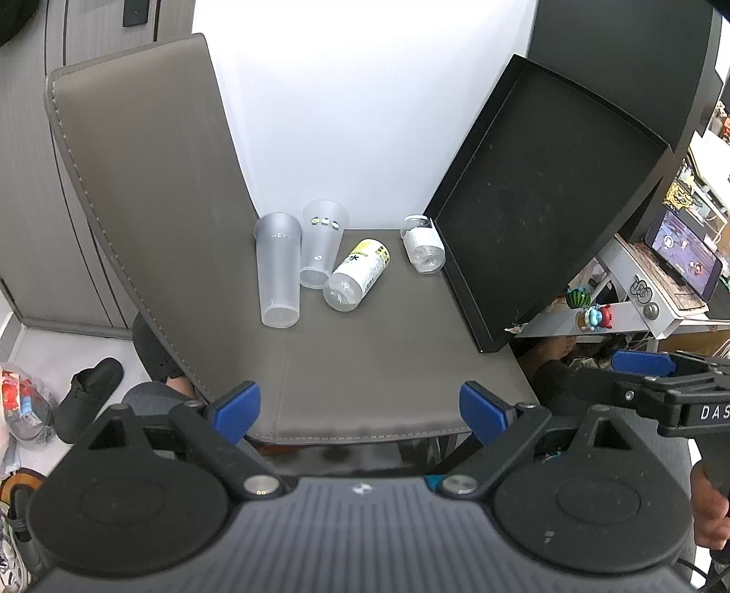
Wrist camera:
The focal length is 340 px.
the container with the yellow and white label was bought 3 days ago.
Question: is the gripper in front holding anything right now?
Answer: no, nothing between its blue pads

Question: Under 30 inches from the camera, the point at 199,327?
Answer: yep

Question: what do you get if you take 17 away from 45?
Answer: 28

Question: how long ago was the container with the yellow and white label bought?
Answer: it was bought 3 days ago.

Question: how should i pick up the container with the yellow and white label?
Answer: grip it gently around its sides

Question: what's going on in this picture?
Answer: a black gripper with blue pads is facing a grey surface with a few clear and frosted containers on it, next to an open black box-like thing.

